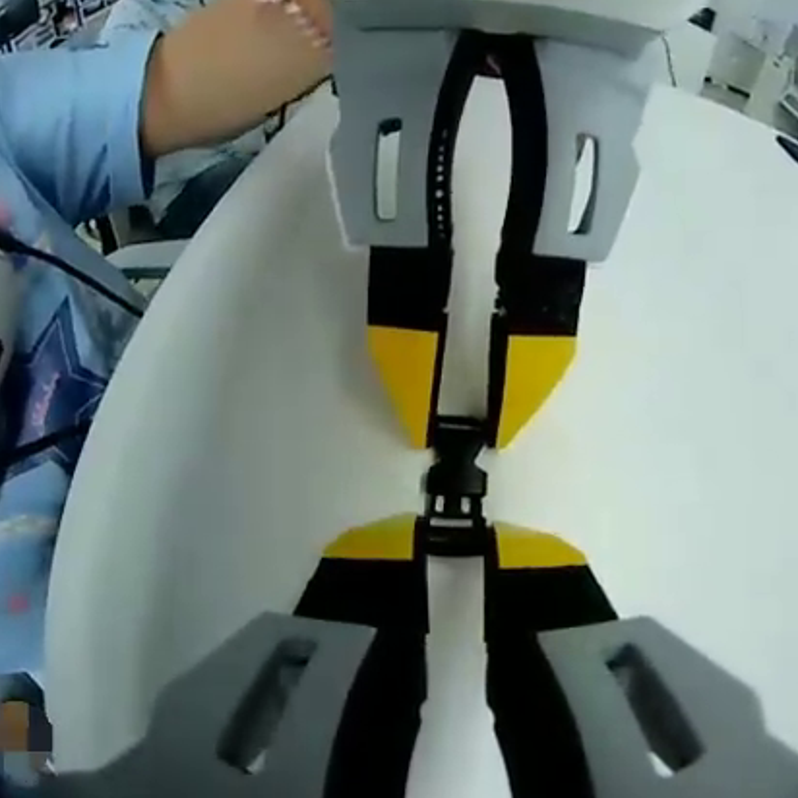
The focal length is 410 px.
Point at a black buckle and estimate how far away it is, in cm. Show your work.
Location: (454, 485)
Opposite edges: (425, 487), (487, 487)
Apparent size = 487 − 425 = 62 px
Actual size ≈ 2.2 cm
Distance from the camera = focal length × actual size ÷ apparent size = 410 × 2.2 ÷ 62 = 14.5 cm
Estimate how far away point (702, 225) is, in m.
0.249
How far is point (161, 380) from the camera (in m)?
0.150
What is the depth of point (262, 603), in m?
0.107
